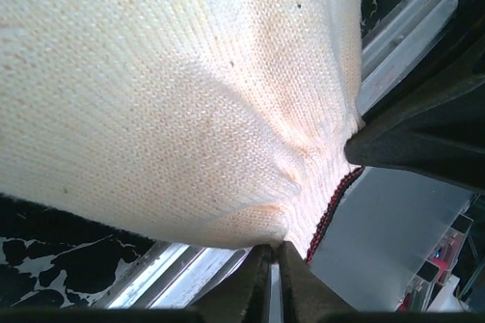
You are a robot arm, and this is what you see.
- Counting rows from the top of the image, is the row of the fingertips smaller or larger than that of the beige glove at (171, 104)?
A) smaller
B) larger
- B) larger
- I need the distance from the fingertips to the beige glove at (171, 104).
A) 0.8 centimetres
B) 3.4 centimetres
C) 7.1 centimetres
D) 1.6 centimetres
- C) 7.1 centimetres
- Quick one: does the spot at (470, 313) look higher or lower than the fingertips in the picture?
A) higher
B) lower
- B) lower
